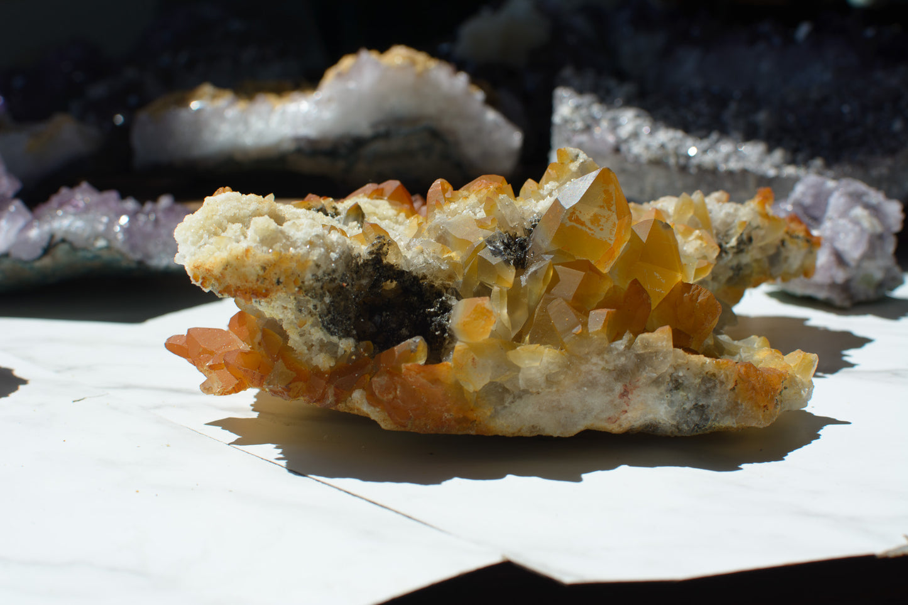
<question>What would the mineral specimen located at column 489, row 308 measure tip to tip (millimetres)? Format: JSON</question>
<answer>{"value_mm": 118}</answer>
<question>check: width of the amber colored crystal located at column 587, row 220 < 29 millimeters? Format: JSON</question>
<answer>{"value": true}</answer>
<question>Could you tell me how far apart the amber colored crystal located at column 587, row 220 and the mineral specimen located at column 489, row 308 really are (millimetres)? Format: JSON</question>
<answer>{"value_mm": 26}</answer>
